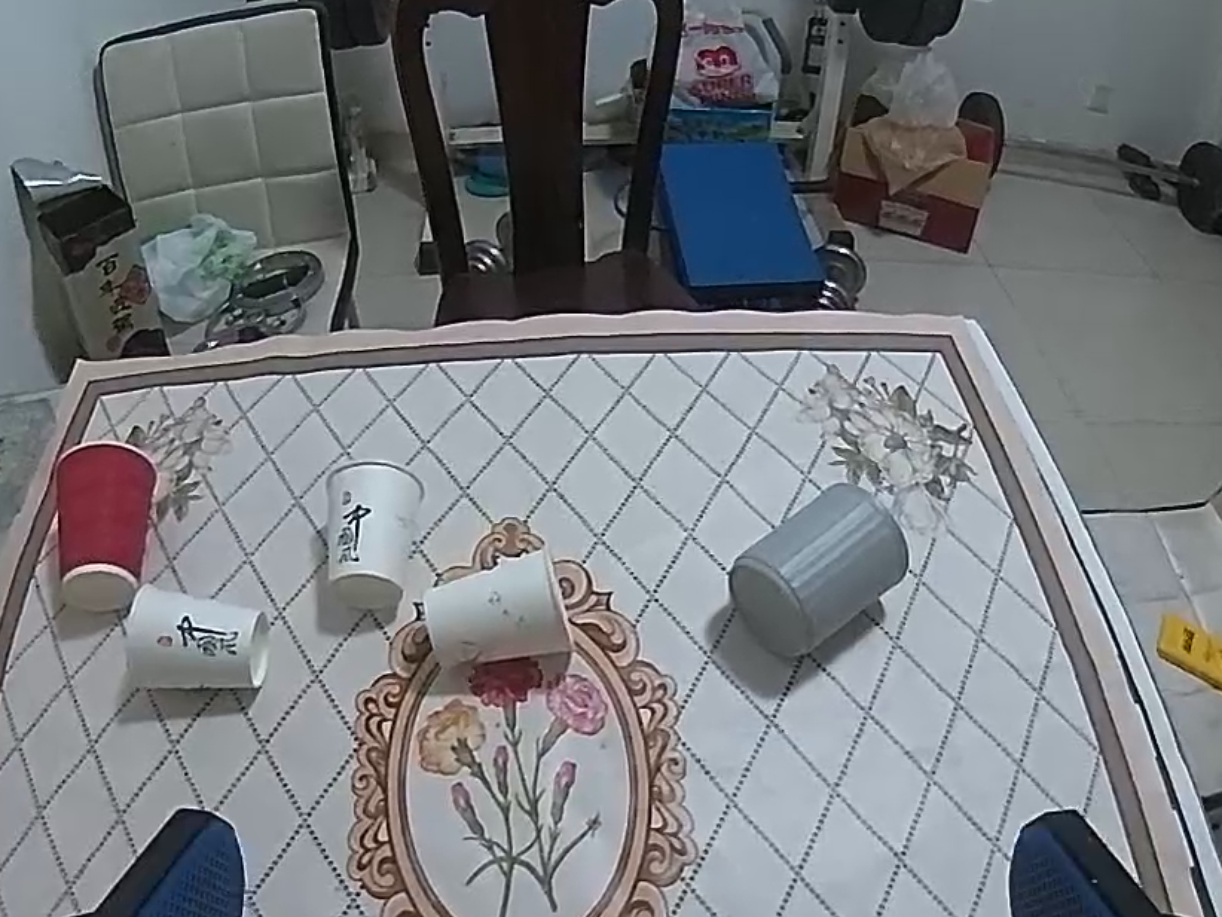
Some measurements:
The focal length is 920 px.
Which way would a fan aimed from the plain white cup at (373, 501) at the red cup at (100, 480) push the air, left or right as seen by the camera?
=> left
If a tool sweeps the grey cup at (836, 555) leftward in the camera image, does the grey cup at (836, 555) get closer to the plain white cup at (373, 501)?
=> yes
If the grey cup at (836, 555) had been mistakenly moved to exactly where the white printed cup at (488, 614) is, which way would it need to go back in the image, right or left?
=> right
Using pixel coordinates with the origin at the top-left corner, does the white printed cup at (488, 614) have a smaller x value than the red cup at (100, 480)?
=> no
